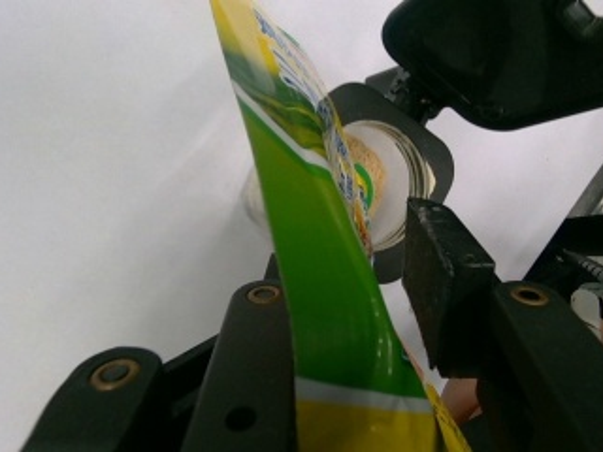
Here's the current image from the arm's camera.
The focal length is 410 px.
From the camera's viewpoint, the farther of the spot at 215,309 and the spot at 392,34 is the spot at 215,309.
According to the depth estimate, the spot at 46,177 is 0.21 m from the camera.
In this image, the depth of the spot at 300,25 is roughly 0.24 m.
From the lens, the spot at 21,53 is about 0.20 m away.
